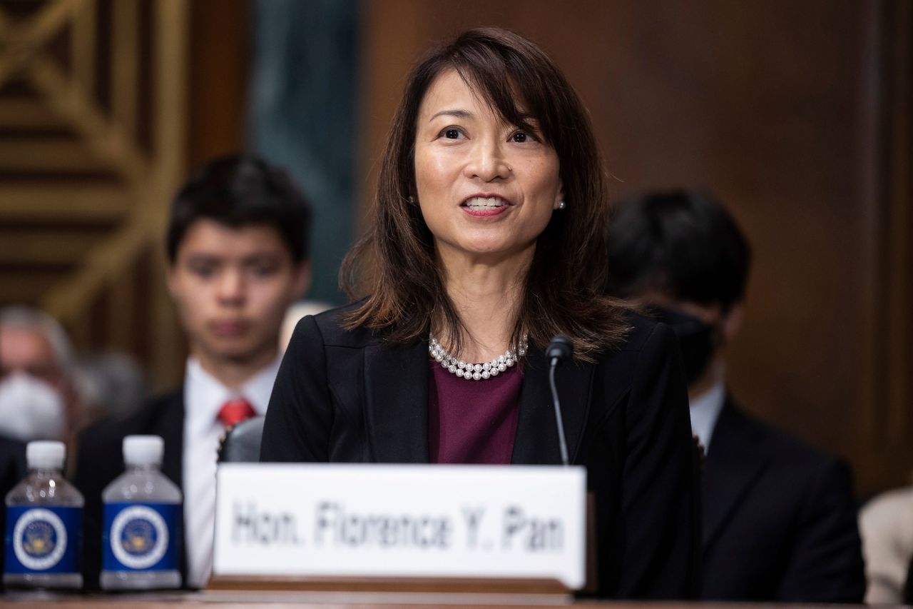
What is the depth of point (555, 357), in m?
3.59
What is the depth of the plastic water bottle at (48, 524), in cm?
419.5
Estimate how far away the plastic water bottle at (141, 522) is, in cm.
419.9
